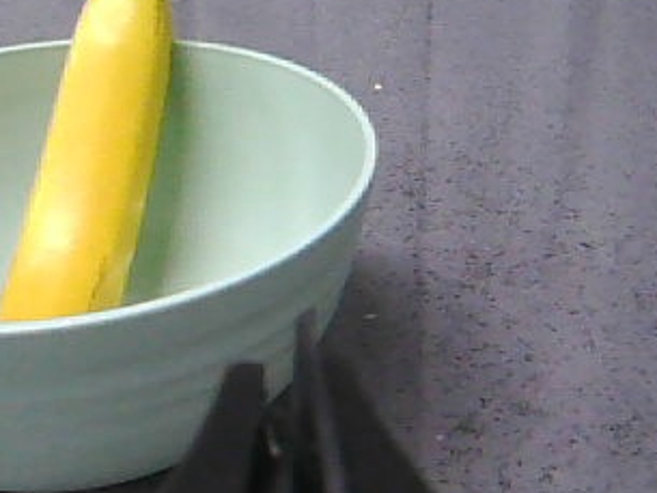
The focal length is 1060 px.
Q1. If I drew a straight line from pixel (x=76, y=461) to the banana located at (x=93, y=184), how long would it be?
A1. 10.8 cm

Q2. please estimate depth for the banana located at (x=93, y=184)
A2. 36.1 cm

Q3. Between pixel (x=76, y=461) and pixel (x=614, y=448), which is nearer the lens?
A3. pixel (x=76, y=461)

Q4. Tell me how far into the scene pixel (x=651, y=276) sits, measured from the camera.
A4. 45.0 cm

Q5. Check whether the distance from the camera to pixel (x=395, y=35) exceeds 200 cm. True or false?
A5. false

